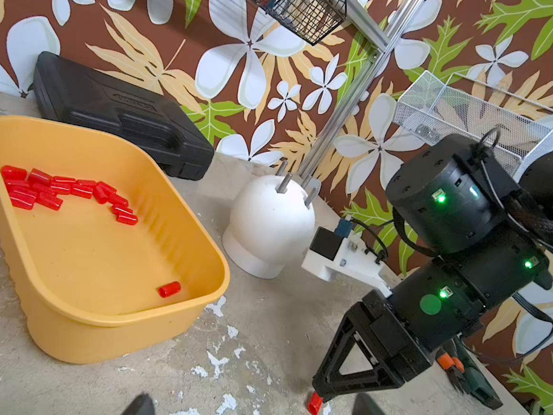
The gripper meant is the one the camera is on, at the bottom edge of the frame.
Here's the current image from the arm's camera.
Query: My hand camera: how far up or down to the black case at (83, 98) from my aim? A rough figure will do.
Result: Up 42 mm.
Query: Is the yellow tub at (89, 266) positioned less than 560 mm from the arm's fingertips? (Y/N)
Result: Y.
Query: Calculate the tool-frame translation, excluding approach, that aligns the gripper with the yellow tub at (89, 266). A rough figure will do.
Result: Left 158 mm, then down 77 mm.
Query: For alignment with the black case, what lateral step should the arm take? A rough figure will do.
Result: Left 225 mm.
